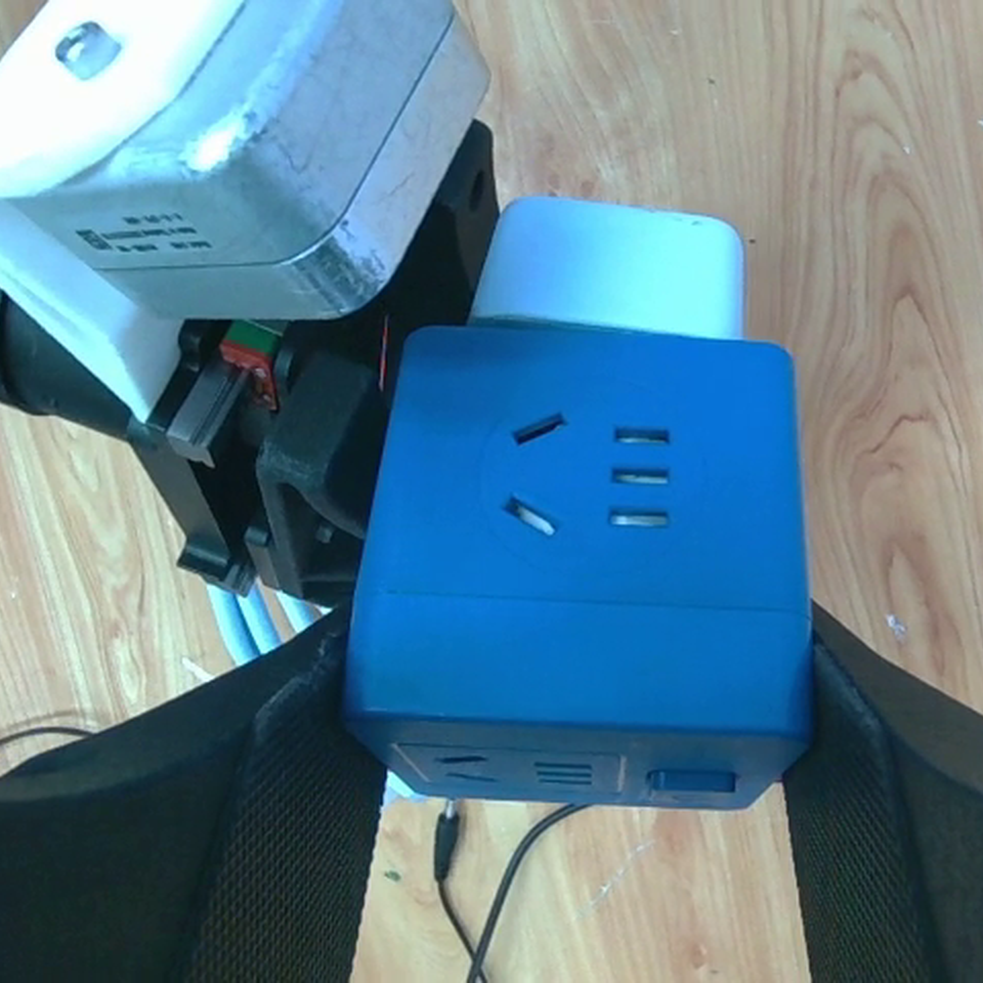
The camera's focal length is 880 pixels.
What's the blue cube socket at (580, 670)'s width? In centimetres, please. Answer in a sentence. The blue cube socket at (580, 670) measures 6 centimetres across.
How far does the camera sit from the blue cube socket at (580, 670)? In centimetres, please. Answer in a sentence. The range from the camera to the blue cube socket at (580, 670) is 11 centimetres.
